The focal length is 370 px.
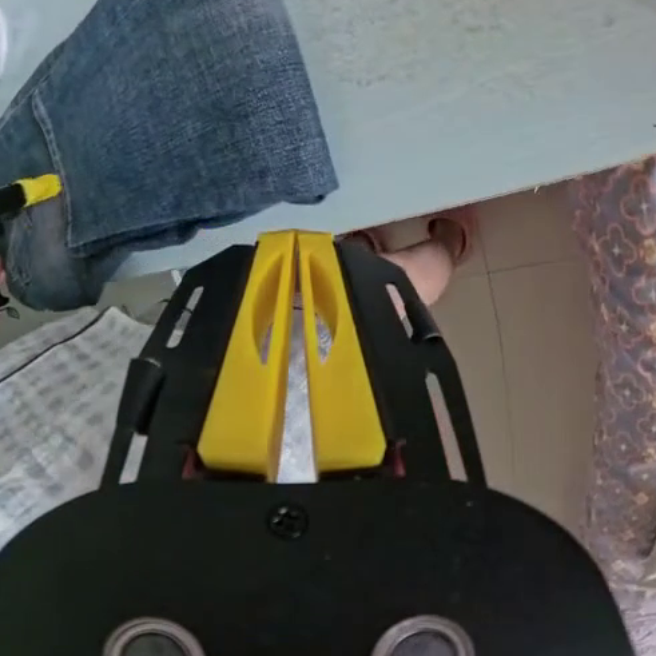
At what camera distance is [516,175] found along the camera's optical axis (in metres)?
0.210

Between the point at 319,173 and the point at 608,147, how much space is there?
0.190m

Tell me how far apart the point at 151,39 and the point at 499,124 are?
0.273 m

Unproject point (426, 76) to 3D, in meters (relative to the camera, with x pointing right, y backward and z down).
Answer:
(0.068, -0.197, -0.154)

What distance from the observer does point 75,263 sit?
41.6 cm

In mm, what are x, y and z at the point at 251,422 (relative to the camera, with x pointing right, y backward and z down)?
(-14, -70, 18)

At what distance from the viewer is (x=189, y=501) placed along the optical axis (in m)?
0.053

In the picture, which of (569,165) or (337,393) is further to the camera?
(569,165)

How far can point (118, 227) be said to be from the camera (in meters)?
0.339

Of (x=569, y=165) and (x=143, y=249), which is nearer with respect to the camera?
(x=569, y=165)

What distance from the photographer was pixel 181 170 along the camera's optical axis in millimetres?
270

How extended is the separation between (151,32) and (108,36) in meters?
0.067

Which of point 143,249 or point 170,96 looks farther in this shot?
point 143,249

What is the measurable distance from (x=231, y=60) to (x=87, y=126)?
210 millimetres

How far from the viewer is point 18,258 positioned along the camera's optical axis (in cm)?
48.7

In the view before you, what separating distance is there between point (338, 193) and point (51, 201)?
1.322 feet

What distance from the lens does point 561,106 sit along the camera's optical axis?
175 millimetres

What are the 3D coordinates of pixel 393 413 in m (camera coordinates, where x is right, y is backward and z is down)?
(0.013, -0.073, 0.017)

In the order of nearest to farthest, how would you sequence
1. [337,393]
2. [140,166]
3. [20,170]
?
[337,393]
[140,166]
[20,170]

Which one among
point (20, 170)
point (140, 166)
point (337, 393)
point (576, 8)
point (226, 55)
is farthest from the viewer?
point (20, 170)

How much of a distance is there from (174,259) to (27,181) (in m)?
0.220

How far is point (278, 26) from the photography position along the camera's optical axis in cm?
19.2

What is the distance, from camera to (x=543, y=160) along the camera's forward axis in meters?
0.198
